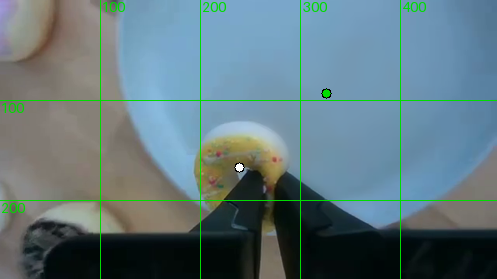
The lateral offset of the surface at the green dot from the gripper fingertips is 1.3 inches right.
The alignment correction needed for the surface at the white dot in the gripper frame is 0.5 inches left and 0.4 inches up.
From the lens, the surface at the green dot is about 5.5 inches away.
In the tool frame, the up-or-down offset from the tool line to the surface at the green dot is 1.2 inches up.
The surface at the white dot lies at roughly 3.9 inches from the camera.
